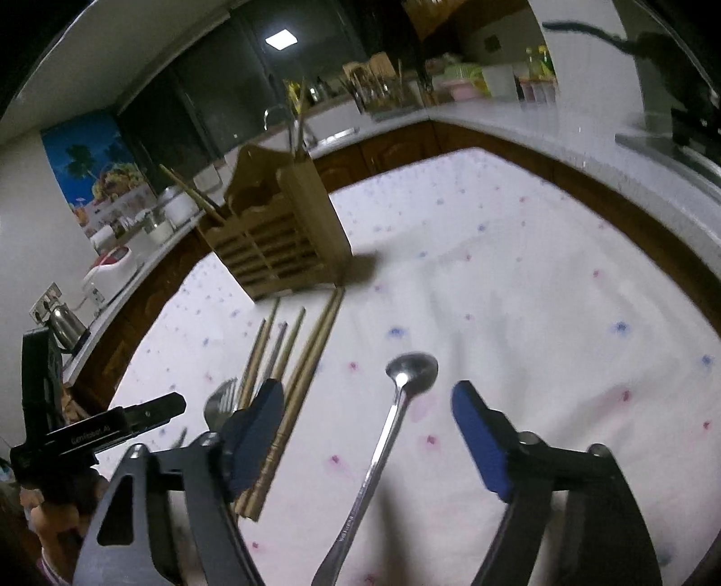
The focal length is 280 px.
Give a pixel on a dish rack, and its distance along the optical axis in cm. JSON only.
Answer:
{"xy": [383, 95], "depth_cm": 118.4}

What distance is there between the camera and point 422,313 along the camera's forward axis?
220 millimetres

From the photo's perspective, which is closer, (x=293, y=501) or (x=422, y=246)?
(x=293, y=501)

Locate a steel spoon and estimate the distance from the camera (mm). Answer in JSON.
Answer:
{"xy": [397, 406], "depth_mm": 170}

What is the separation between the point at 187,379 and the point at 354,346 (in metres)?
0.227

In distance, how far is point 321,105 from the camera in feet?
4.475

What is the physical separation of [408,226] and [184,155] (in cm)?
231.4

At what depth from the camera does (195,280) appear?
559 mm

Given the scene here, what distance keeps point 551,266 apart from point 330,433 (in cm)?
21.8

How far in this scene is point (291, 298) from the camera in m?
0.318

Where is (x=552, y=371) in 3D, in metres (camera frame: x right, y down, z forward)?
(0.113, 0.038, 0.139)

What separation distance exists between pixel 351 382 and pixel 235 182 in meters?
0.279

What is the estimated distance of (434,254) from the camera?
27.2 centimetres

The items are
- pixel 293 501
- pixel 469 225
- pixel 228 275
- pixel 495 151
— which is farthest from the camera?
pixel 495 151

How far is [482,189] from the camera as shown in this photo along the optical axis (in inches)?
13.31

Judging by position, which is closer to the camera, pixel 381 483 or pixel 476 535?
pixel 476 535

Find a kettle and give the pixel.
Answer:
[63, 320]

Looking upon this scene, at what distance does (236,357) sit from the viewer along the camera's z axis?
27.6 cm

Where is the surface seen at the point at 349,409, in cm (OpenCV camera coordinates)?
(-1.2, 6.8, 18.2)

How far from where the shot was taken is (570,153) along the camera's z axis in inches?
9.87
